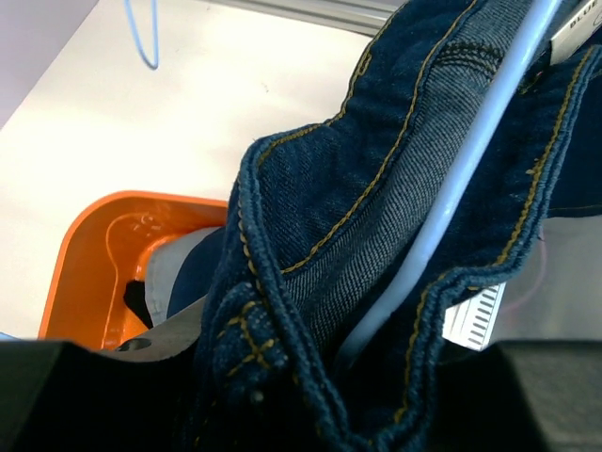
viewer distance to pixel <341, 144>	126 millimeters
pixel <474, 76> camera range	115 millimeters
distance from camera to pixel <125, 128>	634 millimeters
